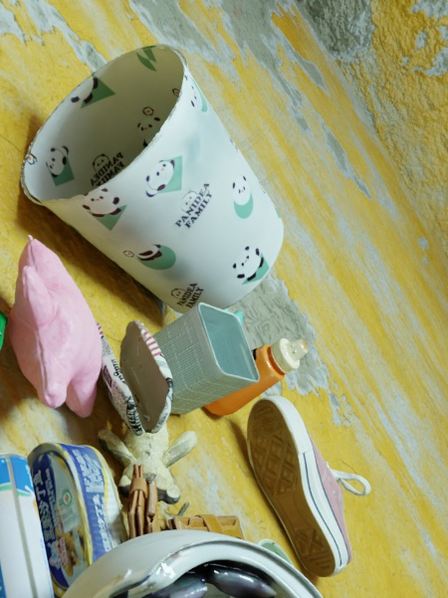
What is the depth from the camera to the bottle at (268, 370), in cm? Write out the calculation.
Opposite edges: (205, 411), (301, 340)
True size parallel to the image plane ≈ 14.7 cm
Size in the image = √((301 - 205)² + (411 - 340)²) = 119 px
Focal length ≈ 910 px
Distance from the camera = focal length · true size / size in the image = 910 · 14.7 / 119 = 112.4 cm
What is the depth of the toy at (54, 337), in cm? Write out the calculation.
Opposite edges: (25, 246), (90, 415)
True size parallel to the image plane ≈ 17.4 cm
Size in the image = √((90 - 25)² + (415 - 246)²) = 181 px
Distance from the camera = focal length · true size / size in the image = 910 · 17.4 / 181 = 87.5 cm
